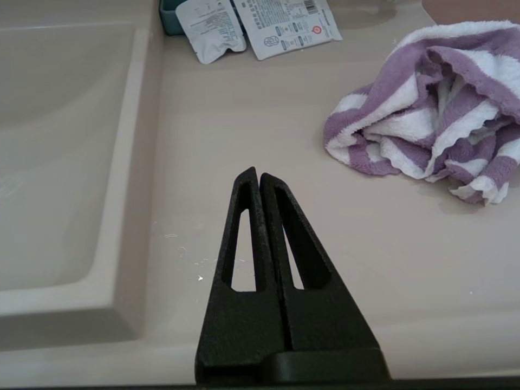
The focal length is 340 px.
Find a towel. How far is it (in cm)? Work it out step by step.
Location: (452, 108)
Edge pixels: (391, 52), (511, 175)
Size in the image = √((511 − 391)² + (175 − 52)²) = 172 px
Real size ≈ 13.3 cm
Distance from the camera = focal length × real size / size in the image = 340 × 13.3 / 172 = 26.3 cm
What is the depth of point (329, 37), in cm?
41.1
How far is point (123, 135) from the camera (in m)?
0.263
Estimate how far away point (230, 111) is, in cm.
35.3
